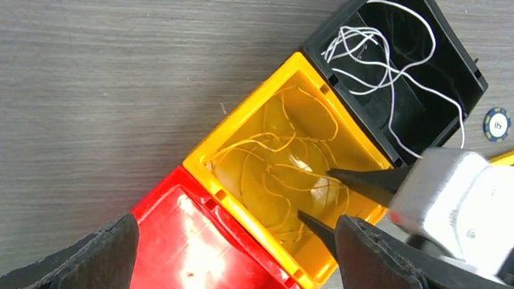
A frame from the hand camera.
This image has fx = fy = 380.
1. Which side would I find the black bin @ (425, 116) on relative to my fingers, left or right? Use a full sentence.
To bring the tool in line with the black bin @ (425, 116), nudge it right.
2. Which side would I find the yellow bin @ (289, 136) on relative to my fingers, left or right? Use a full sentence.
To bring the tool in line with the yellow bin @ (289, 136), nudge it right.
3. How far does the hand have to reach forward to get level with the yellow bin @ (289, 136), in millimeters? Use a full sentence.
Moving straight along its axis, the tool tip reaches the level of the yellow bin @ (289, 136) after 179 millimeters.
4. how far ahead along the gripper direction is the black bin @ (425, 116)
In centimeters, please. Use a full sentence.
Counting only the direction the gripper points, the black bin @ (425, 116) is ahead of the jaw tips by 22.0 centimeters.
